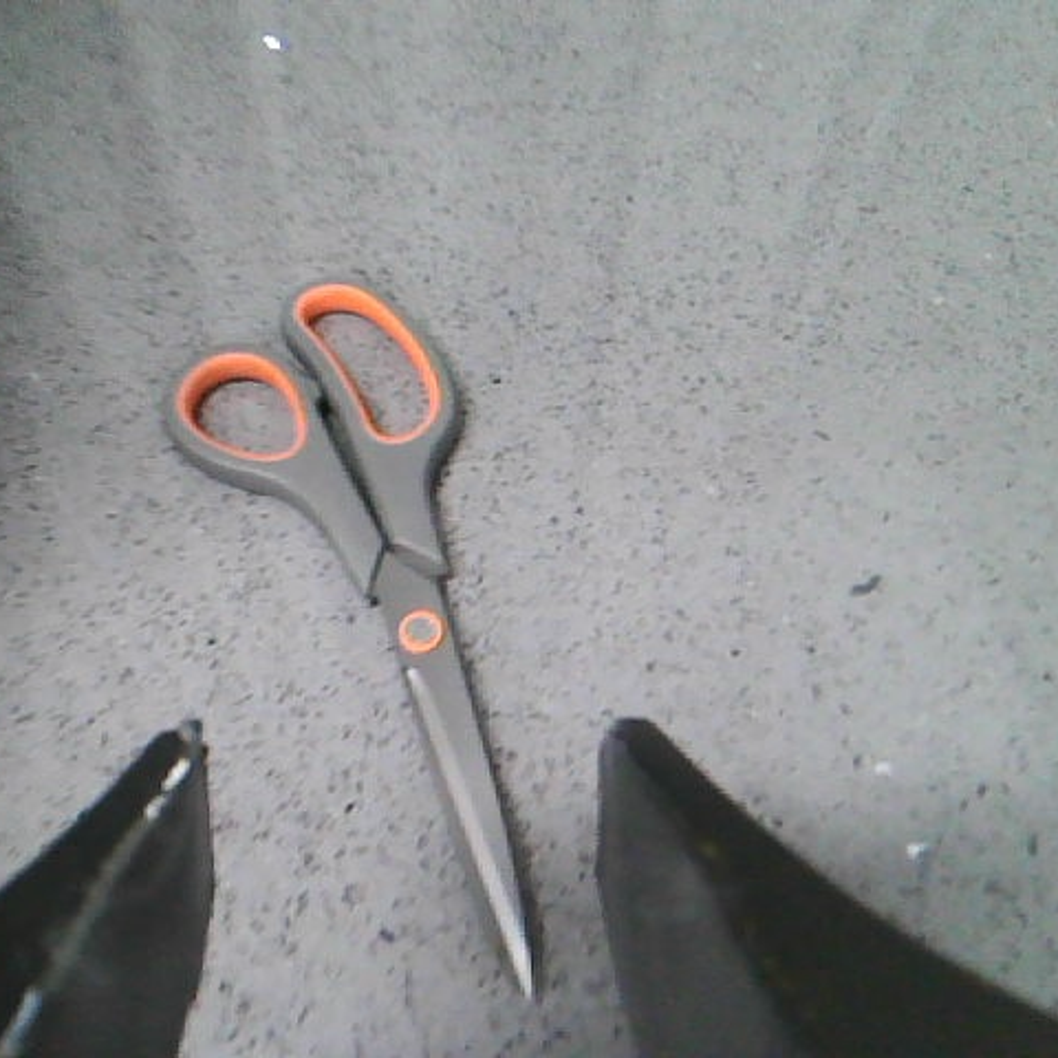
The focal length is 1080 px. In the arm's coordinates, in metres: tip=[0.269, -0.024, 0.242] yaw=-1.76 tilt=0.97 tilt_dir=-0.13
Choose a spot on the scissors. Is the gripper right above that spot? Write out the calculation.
Scissors: pixel (358, 479)
Where the gripper would land: (472, 1021)
Gap right in the image ≈ -0.022 m
Gap up in the image ≈ 0.133 m
Image right, in the arm's axes = (cos(yaw), sin(yaw)) = (cos(-1.76), sin(-1.76)) = (-0.188, -0.982)
Image up, in the arm's axes = (-sin(yaw), cos(yaw)) = (0.982, -0.188)
Move = gap right × image right + gap up × image up = -0.022 × (-0.188, -0.982) + 0.133 × (0.982, -0.188) = (0.135, -0.003) m
Target = tip + move = (0.269, -0.024) + (0.135, -0.003) = (0.404, -0.027) m
Distance to move = √(0.135² + (-0.003)²) = 0.135 m
Lined up (within 0.02 m)? 0.135 ≥ 0.02, so no
